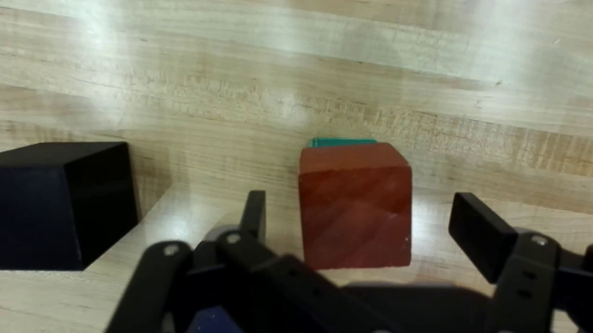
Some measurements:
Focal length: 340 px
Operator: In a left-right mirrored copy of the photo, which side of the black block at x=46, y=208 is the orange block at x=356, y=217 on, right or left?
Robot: Left
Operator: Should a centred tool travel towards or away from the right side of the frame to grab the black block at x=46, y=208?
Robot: Away from
